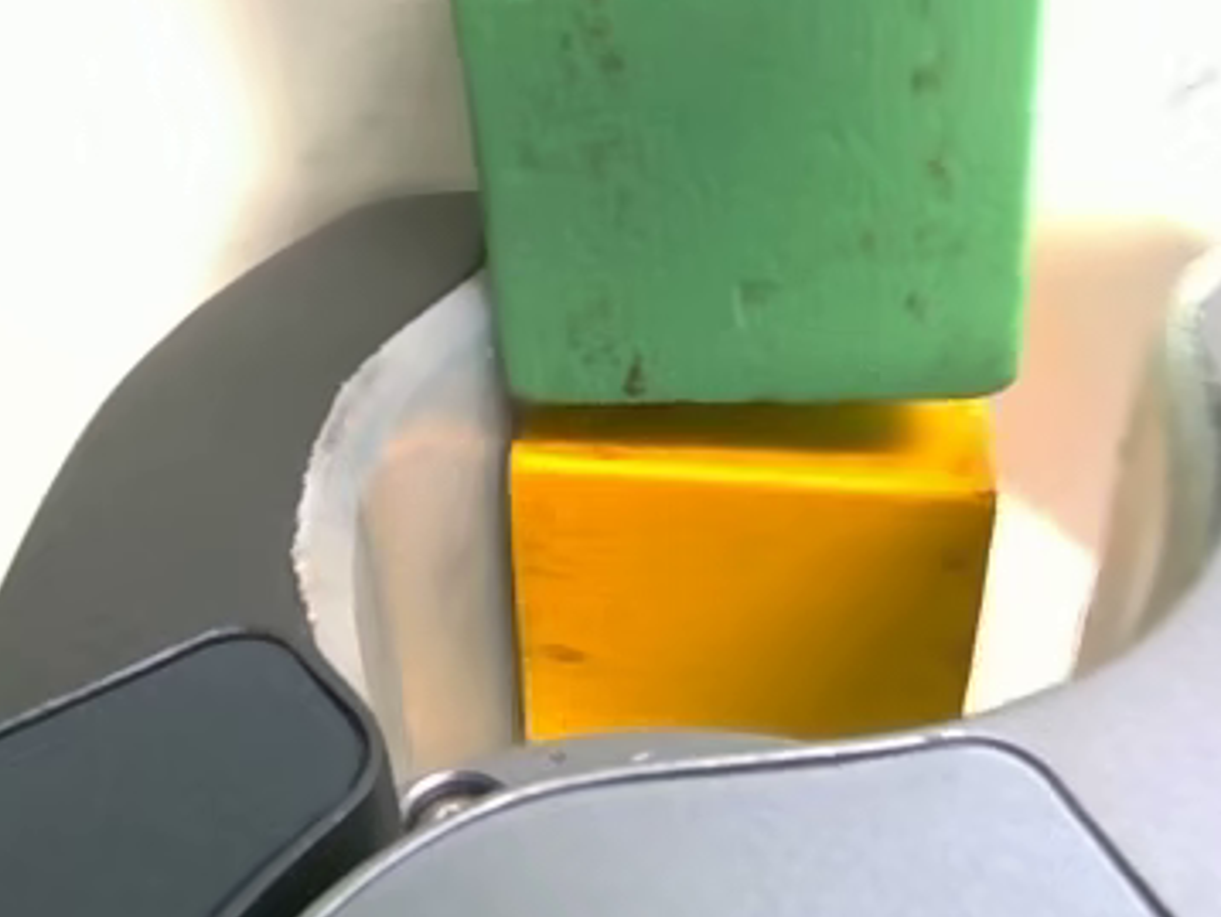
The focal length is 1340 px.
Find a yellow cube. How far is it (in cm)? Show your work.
Pixel: (755, 567)
Edges: (513, 574), (987, 567)
Span in pixels = sqrt((987 - 513)^2 + (574 - 567)^2) = 474 px
Physical span: about 3.7 cm
Distance from the camera = focal length * physical span / span in pixels = 1340 * 3.7 / 474 = 10.5 cm
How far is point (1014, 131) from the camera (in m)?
0.08
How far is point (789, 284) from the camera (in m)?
0.09
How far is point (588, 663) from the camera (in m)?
0.11
